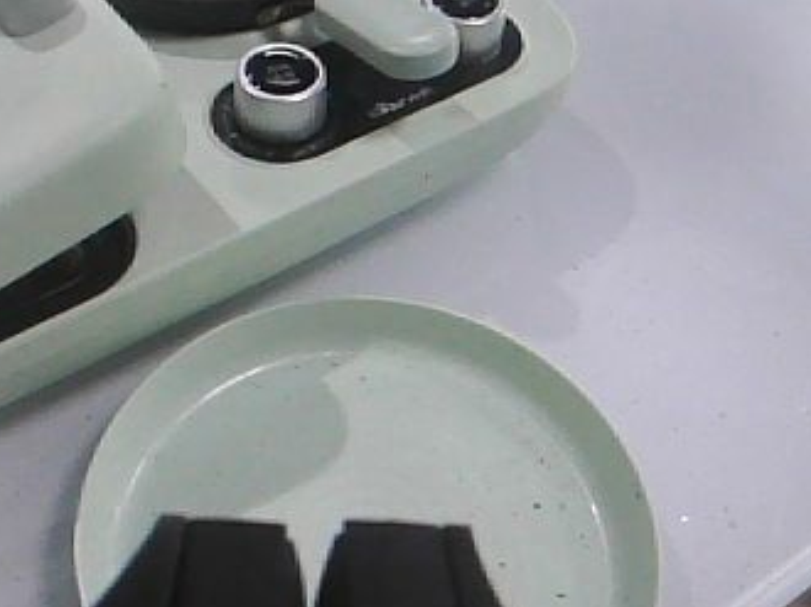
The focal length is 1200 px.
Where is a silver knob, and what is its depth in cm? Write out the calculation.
Pixel: (278, 92)
Edges: (280, 45), (280, 141)
Apparent size = 141 - 45 = 96 px
Real size ≈ 3.6 cm
Depth = focal length × real size / apparent size = 1200 × 3.6 / 96 = 45.0 cm
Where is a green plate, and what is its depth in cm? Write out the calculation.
Pixel: (310, 414)
Edges: (113, 419), (654, 554)
Apparent size = √((654 - 113)² + (554 - 419)²) = 558 px
Real size ≈ 18.1 cm
Depth = focal length × real size / apparent size = 1200 × 18.1 / 558 = 38.9 cm
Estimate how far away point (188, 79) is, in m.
0.455
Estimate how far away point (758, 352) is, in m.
0.457
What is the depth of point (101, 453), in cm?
39.2
